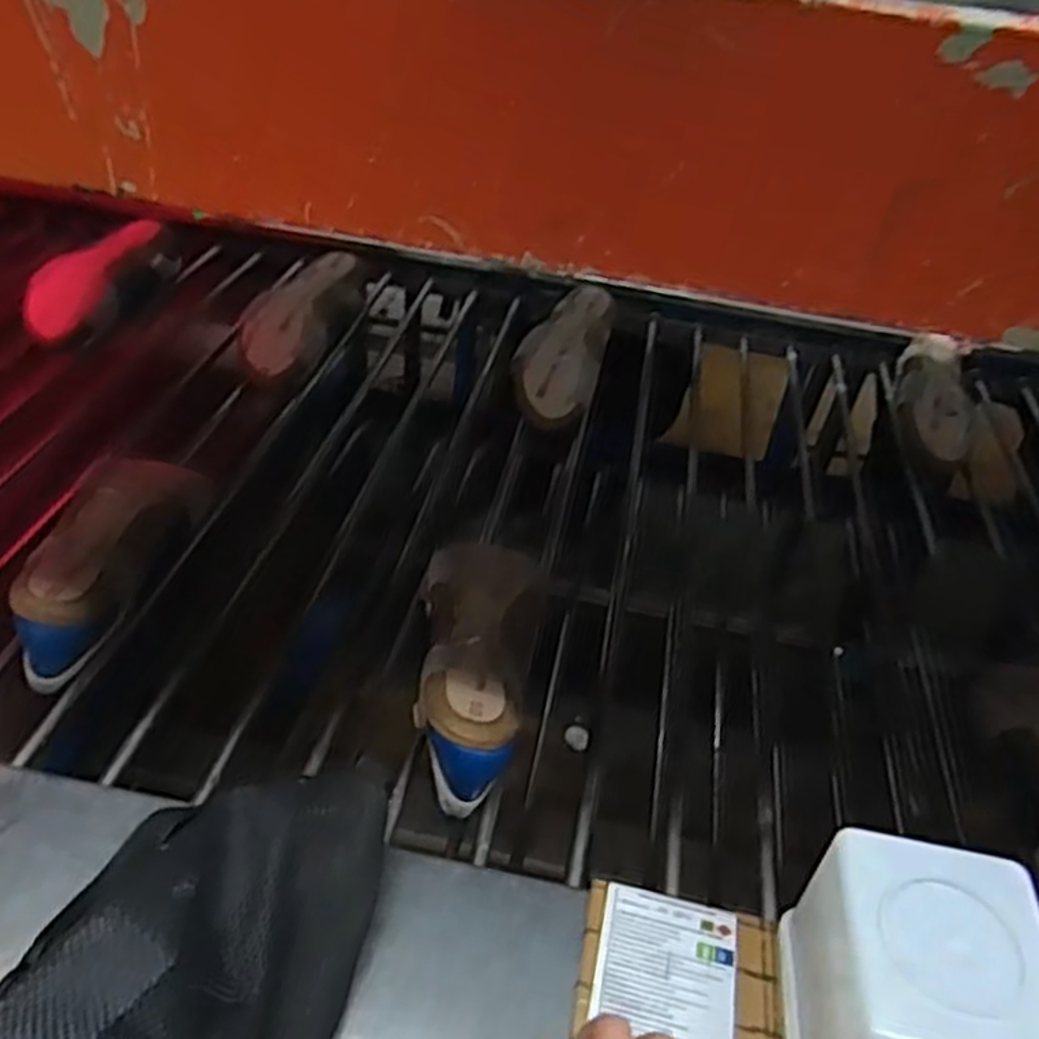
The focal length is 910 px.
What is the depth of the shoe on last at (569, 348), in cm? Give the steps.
Edge pixels: (581, 285), (541, 430)
Actual span parallel to the image plane ≈ 18.4 cm
Span in the image = √((581 − 541)² + (430 − 285)²) = 150 px
Depth = focal length × actual span ÷ span in the image = 910 × 18.4 ÷ 150 = 111.6 cm
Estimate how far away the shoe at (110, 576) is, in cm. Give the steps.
Edge pixels: (198, 472), (30, 687)
Actual span parallel to the image plane ≈ 22.8 cm
Span in the image = √((198 − 30)² + (687 − 472)²) = 273 px
Depth = focal length × actual span ÷ span in the image = 910 × 22.8 ÷ 273 = 76.0 cm
